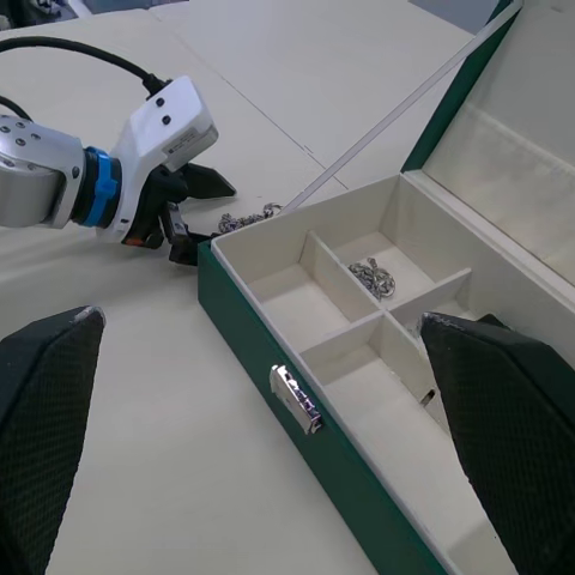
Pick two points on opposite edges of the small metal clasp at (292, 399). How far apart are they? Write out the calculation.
Actual size ≈ 3.7 cm
Opposite edges: (270, 368), (316, 431)
Size in pixels = √((316 − 270)² + (431 − 368)²) = 78 px
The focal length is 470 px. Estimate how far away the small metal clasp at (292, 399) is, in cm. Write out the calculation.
Depth = focal length × actual size ÷ size in pixels = 470 × 3.7 ÷ 78 = 22.3 cm
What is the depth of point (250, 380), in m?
0.29
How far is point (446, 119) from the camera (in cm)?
31.9
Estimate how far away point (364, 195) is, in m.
0.34
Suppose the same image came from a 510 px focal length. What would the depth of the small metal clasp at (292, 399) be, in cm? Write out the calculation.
Depth = focal length × actual size ÷ size in pixels = 510 × 3.7 ÷ 78 = 24.2 cm
